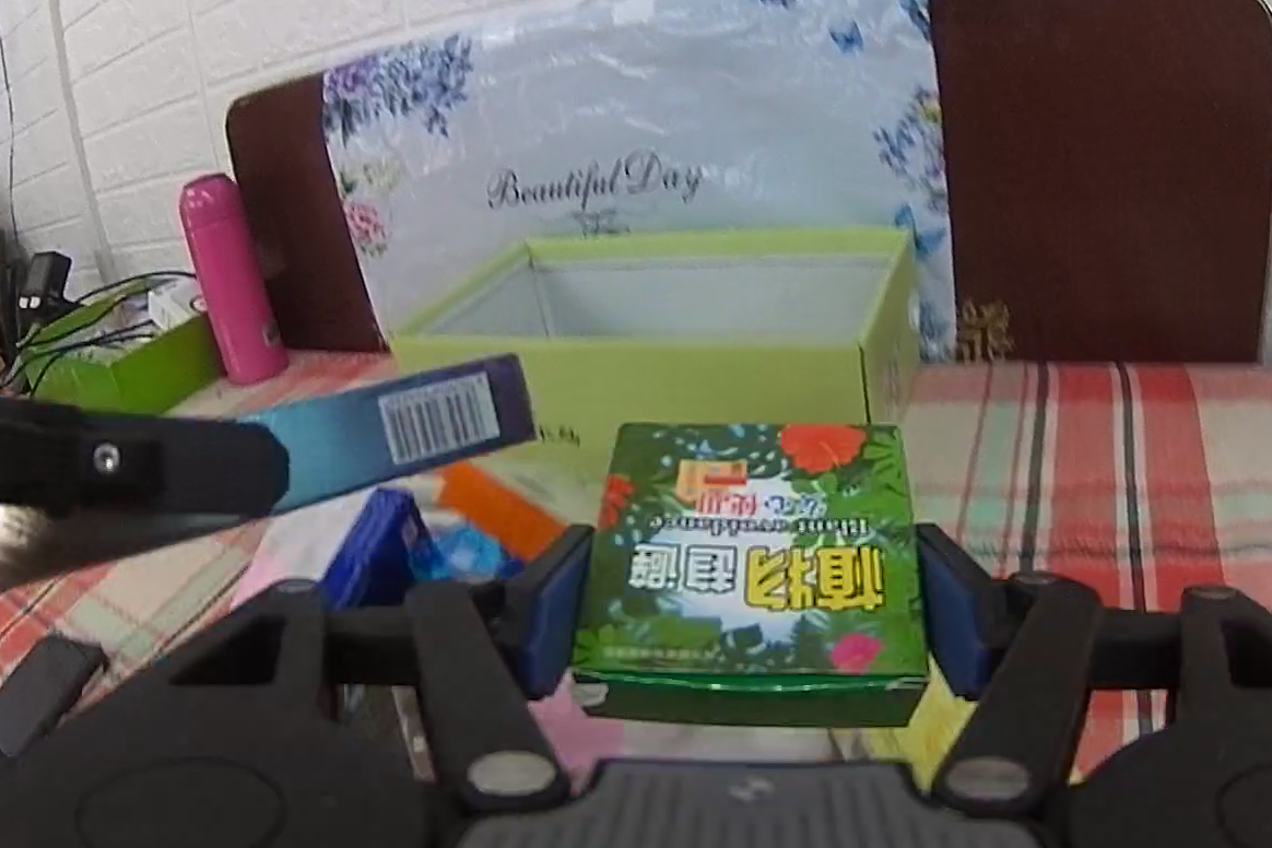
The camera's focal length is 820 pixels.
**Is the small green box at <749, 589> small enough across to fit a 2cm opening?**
Nope.

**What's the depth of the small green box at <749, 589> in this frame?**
12.4cm.

